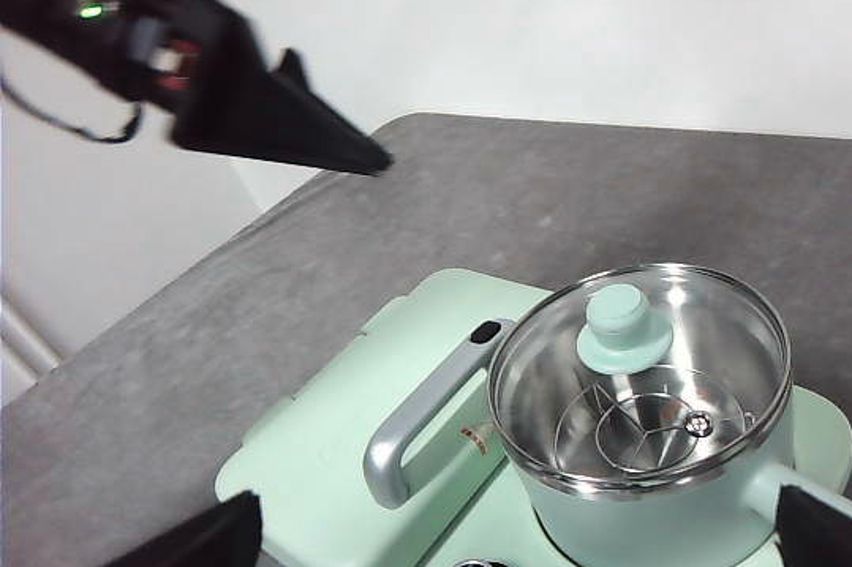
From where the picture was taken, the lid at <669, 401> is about 37.7 cm away.
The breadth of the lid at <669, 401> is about 15.3 cm.
